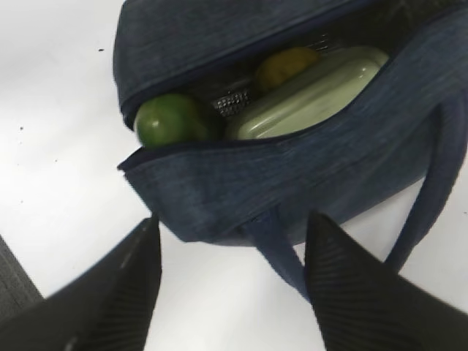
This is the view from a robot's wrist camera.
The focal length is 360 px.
Operator: Which side of the yellow-orange pear is the smooth dark green cucumber not on, right or left?
A: right B: left
Robot: A
Operator: To swap the places of the yellow-orange pear and the smooth dark green cucumber, which way in the image must the yellow-orange pear move, left or right?
A: right B: left
Robot: B
Operator: Scrolling through this picture from its upper end, which of the smooth dark green cucumber or the yellow-orange pear do you come across first?
A: the yellow-orange pear B: the smooth dark green cucumber
Robot: A
Operator: If someone wrongly assumed the yellow-orange pear and the smooth dark green cucumber were equally far from the camera, would they underestimate or overestimate how big the yellow-orange pear is compared with the smooth dark green cucumber?
A: overestimate B: underestimate
Robot: B
Operator: If the gripper ignored the item closer to the image's top edge, which of the yellow-orange pear or the smooth dark green cucumber would it pick?
A: the smooth dark green cucumber B: the yellow-orange pear
Robot: A
